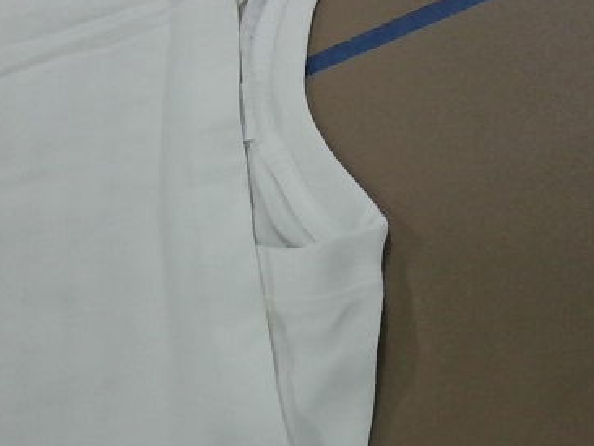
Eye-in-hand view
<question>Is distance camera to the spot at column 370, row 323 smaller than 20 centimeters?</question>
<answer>Nope</answer>
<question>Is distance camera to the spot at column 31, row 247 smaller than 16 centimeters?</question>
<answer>Nope</answer>
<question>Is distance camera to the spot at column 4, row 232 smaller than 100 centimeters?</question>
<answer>Yep</answer>
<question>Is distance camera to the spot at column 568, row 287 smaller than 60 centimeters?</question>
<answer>Yep</answer>
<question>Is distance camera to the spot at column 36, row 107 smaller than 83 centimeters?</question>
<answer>Yep</answer>
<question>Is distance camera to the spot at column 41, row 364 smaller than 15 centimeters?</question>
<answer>Nope</answer>
